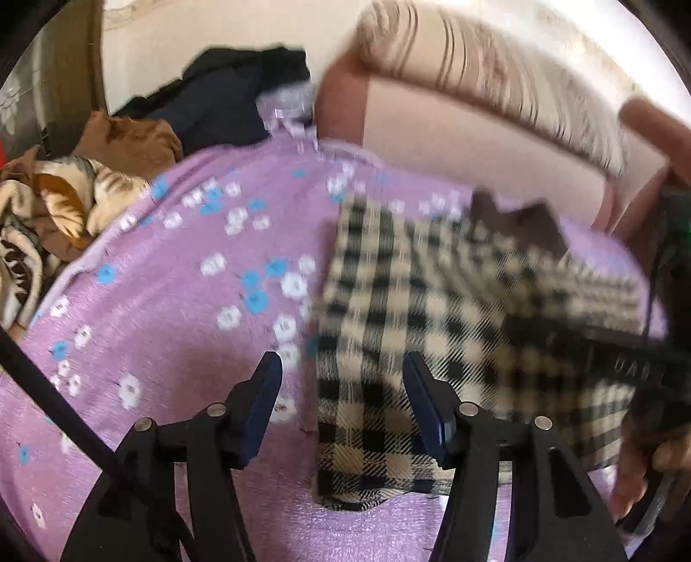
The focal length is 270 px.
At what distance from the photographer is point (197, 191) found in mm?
284

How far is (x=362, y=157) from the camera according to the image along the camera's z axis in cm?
44.4

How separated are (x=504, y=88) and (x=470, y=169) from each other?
0.19 metres

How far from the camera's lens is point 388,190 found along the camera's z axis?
370 mm

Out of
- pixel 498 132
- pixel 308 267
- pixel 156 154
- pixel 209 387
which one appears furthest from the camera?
pixel 498 132

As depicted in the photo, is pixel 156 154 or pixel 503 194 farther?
pixel 503 194

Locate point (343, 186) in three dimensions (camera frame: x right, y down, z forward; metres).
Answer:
(-0.001, -0.143, 0.355)

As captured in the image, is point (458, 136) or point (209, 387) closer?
point (209, 387)

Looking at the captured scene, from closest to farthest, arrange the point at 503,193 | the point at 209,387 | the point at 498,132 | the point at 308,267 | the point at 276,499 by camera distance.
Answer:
1. the point at 276,499
2. the point at 209,387
3. the point at 308,267
4. the point at 498,132
5. the point at 503,193

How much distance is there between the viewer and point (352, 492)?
0.11m

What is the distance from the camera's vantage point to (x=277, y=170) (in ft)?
1.19

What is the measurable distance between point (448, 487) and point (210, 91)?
604 mm

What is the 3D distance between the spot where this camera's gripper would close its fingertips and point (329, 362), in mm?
25

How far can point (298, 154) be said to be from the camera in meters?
0.41

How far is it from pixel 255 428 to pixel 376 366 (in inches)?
3.48

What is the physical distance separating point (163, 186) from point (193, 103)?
20.9 centimetres

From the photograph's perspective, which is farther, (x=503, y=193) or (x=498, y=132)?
(x=503, y=193)

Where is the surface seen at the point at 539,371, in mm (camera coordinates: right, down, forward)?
(135, 58, 141)

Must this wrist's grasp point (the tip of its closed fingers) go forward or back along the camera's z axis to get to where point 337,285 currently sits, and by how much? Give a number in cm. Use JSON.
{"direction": "forward", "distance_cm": 6.3}

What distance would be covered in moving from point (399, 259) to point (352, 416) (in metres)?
0.12

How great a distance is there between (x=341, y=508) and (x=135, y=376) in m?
0.17

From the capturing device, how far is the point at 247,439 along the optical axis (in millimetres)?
66

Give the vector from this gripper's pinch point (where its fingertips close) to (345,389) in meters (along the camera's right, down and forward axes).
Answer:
(0.001, 0.022, 0.012)

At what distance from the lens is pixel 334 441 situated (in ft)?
0.41

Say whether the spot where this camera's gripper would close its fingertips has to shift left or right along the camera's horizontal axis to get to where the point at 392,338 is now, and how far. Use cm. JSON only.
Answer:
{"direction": "right", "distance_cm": 3.0}

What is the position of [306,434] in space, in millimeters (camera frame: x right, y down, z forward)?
(-24, 91, 147)

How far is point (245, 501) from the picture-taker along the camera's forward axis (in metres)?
0.11
